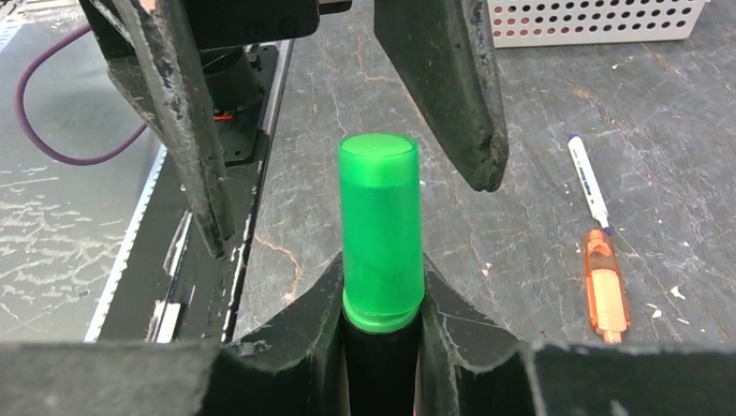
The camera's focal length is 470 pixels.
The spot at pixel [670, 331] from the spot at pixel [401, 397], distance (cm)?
Approximately 30.9 centimeters.
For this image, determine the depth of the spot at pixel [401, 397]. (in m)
Approximately 0.103 meters.
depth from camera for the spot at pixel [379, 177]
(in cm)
Approximately 7.9 centimeters.
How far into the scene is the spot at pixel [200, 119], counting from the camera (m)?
Approximately 0.081 meters.
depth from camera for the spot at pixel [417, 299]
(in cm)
Approximately 9.3 centimeters.
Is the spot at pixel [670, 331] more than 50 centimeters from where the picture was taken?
No.
